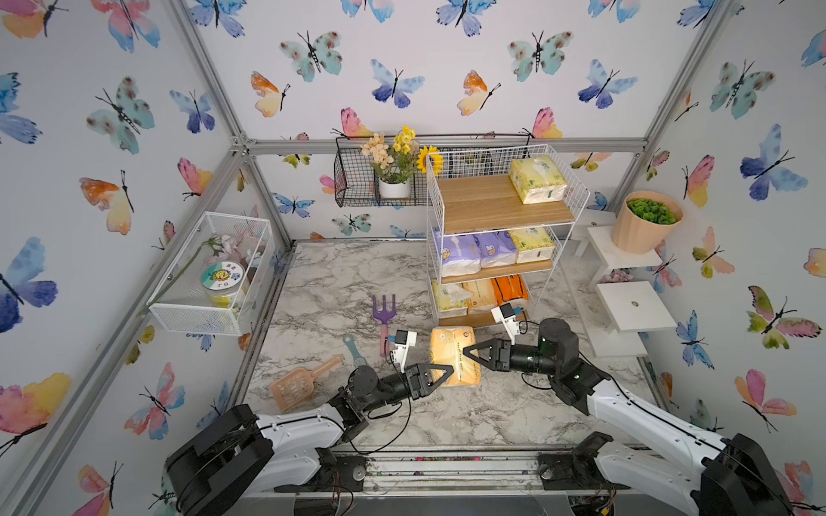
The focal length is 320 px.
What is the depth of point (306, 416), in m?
0.551
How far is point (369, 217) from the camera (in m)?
1.202
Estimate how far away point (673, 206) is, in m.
0.827
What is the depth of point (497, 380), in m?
0.900
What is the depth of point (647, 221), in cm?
78.7
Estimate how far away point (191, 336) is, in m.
0.788
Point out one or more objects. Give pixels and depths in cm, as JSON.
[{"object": "green tissue pack middle shelf", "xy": [537, 244], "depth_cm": 80.2}, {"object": "artificial pink flower stem", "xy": [223, 247], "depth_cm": 76.5}, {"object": "purple garden fork toy", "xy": [384, 315], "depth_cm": 102.6}, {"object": "pink pot with green plant", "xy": [645, 218], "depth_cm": 79.2}, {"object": "flower pot with yellow flowers", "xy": [392, 161], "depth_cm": 86.7}, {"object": "white lower step shelf", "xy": [632, 306], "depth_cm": 86.3}]
